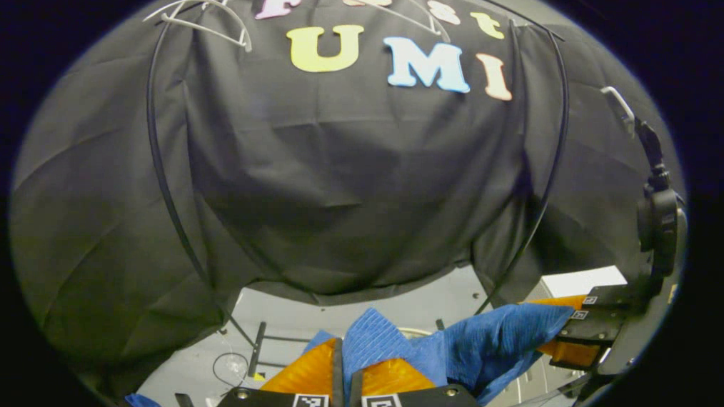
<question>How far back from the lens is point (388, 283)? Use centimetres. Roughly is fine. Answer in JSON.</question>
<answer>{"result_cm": 125}</answer>
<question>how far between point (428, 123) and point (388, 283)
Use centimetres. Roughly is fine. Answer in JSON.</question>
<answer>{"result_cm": 99}</answer>
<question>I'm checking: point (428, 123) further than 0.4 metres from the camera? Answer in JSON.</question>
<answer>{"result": true}</answer>
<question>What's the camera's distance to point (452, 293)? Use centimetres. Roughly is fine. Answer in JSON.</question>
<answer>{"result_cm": 116}</answer>
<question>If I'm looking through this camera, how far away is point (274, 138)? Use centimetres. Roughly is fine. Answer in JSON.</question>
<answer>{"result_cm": 79}</answer>
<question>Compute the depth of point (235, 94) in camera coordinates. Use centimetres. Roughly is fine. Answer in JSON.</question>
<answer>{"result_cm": 72}</answer>
